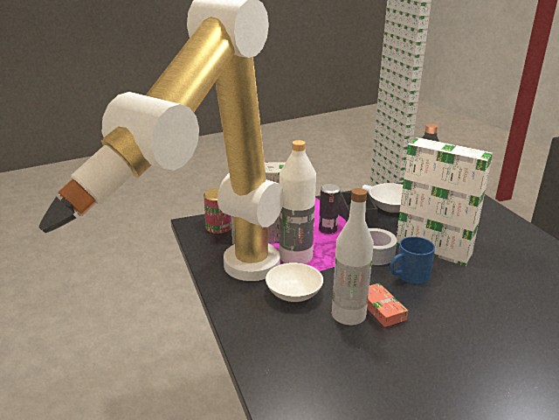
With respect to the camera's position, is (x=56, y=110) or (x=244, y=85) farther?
(x=56, y=110)

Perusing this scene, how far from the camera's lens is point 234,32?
3.224ft

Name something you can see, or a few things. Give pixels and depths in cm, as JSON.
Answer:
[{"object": "bottle", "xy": [297, 207], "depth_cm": 129.9}, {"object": "can", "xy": [214, 214], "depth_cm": 147.8}]

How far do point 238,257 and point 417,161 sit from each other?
49.8 cm

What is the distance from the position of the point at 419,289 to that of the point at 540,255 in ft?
1.263

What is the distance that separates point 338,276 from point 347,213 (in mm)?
449

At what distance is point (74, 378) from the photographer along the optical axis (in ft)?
7.363

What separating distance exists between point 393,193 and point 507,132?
3.737 m

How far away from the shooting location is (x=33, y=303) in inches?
105.61

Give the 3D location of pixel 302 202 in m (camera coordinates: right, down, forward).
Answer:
(0.055, -0.018, 1.294)

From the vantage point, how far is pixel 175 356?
7.751 feet

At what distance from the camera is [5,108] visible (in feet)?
12.786

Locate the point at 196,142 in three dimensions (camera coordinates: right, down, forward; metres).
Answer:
(-0.140, -0.113, 0.911)

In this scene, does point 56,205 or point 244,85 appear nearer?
point 56,205

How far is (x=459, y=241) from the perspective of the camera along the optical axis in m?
1.360

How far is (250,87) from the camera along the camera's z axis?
3.589 ft

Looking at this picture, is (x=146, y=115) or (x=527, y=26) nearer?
(x=146, y=115)

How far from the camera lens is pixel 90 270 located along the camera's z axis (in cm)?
293.5
